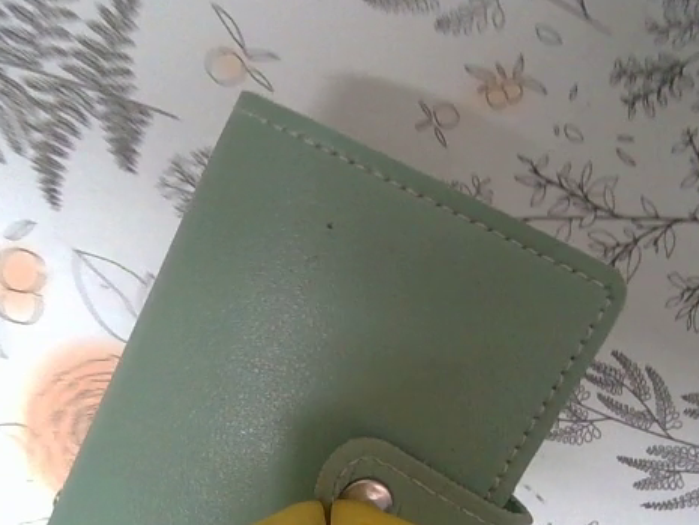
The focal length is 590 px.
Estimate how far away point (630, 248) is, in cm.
14.1
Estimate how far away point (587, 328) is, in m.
0.094
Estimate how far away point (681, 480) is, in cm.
14.4
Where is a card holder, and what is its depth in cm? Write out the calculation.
Pixel: (351, 322)
Edge pixels: (128, 342), (529, 520)
Size in the image = √((529 - 128)² + (520 - 342)²) = 439 px
Actual size ≈ 7.6 cm
Depth = focal length × actual size / size in the image = 590 × 7.6 / 439 = 10.2 cm
